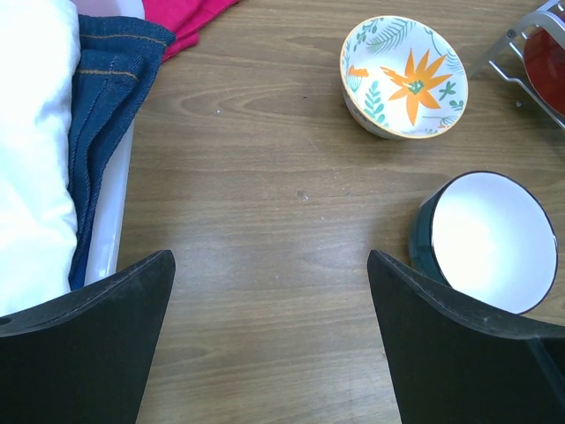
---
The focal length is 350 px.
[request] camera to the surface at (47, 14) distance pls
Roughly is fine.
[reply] Approximately 0.18 m.
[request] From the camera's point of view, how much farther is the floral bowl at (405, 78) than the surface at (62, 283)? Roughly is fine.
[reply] Approximately 0.19 m.
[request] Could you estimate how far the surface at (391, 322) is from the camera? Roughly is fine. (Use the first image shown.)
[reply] Approximately 0.12 m.
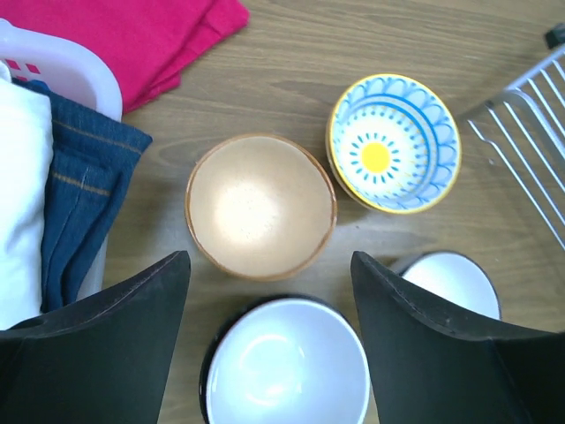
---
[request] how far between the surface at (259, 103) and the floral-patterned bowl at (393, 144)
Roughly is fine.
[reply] Approximately 0.14 m.
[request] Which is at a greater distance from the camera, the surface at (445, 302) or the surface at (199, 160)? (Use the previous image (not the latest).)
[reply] The surface at (199, 160).
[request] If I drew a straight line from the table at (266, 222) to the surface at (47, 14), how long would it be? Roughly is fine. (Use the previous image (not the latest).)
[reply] Approximately 0.20 m.
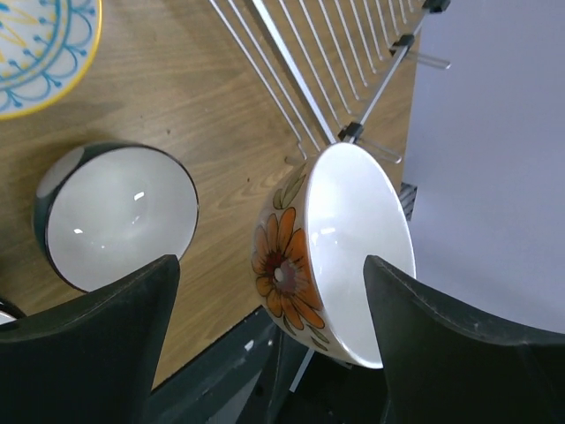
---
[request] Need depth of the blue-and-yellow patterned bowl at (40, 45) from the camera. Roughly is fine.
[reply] Approximately 0.19 m.
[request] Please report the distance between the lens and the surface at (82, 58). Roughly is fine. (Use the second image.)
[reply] Approximately 0.20 m.
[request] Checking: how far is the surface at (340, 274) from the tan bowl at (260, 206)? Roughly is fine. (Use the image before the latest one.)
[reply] Approximately 0.10 m.
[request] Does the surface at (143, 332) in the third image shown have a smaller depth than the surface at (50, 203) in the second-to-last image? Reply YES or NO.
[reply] YES.
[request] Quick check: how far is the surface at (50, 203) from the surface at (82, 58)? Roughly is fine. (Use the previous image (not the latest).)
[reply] Approximately 0.09 m.
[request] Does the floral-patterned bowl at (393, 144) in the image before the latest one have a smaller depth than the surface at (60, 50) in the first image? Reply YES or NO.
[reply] NO.
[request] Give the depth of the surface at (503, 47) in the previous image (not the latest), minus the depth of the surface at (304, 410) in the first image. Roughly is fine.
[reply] 0.16 m.
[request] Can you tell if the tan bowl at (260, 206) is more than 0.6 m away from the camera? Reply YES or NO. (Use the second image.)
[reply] NO.
